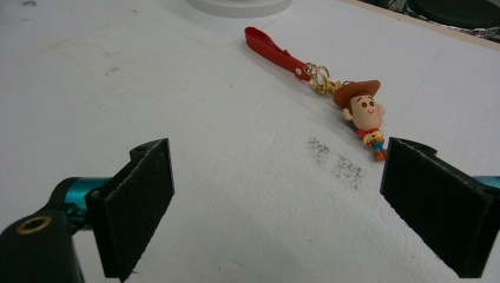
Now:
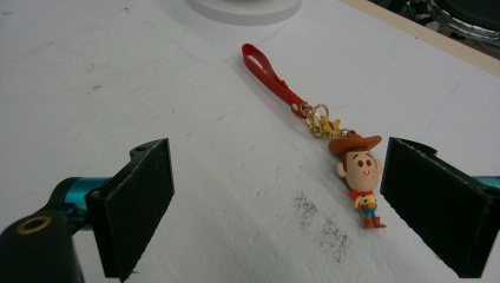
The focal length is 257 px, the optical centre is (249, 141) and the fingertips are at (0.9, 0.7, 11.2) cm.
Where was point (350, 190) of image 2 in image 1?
[358, 131]
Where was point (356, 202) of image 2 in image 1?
[365, 139]
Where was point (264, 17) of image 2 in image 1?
[261, 9]
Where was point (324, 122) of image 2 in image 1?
[327, 81]
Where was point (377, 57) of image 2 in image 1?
[366, 34]
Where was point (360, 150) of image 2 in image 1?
[362, 94]
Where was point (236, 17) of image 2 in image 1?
[235, 10]
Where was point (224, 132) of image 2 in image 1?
[236, 96]
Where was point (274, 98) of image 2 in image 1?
[278, 69]
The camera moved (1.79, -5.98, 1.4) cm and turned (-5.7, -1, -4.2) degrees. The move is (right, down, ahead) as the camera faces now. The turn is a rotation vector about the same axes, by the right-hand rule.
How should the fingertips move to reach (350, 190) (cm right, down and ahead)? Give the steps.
In image 1: (358, 131)
Lens distortion: small
Corrected for the turn = (358, 131) rotated by (5.7, 1, 4.2) degrees = (366, 113)
Disparity in y = 113 - 190 = -77 px
Pixels from centre = 113 - 141 = -28 px
Depth = (focal length · move down - pixels from centre · move ahead) / disparity = (257 · (-5.98) - (-28) · 1.4) / (-77) = (-1536.86 - (-39.2)) / (-77) = -1497.66 / (-77) = 19.5 cm
Right of the camera = (x - centre x) · depth / focal length = (350 - 249) · 19.5 / 257 = 7.7 cm
Down from the camera = (y - centre y) · depth / focal length = (190 - 141) · 19.5 / 257 = 3.7 cm
From the fingertips = (right, down, depth) - fingertips = (7.7, 3.7, 19.5) - (0.9, 0.7, 11.2) = (6.8, 3.0, 8.3) cm
Between the fingers? no
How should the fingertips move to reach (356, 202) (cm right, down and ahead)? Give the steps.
In image 1: (365, 139)
Lens distortion: small
Corrected for the turn = (365, 139) rotated by (5.7, 1, 4.2) degrees = (372, 122)
Disparity in y = 122 - 202 = -80 px
Pixels from centre = 122 - 141 = -19 px
Depth = (focal length · move down - pixels from centre · move ahead) / disparity = (257 · (-5.98) - (-19) · 1.4) / (-80) = (-1536.86 - (-26.6)) / (-80) = -1510.26 / (-80) = 18.9 cm
Right of the camera = (x - centre x) · depth / focal length = (356 - 249) · 18.9 / 257 = 7.9 cm
Down from the camera = (y - centre y) · depth / focal length = (202 - 141) · 18.9 / 257 = 4.5 cm
From the fingertips = (right, down, depth) - fingertips = (7.9, 4.5, 18.9) - (0.9, 0.7, 11.2) = (7.0, 3.8, 7.7) cm
Between the fingers? no
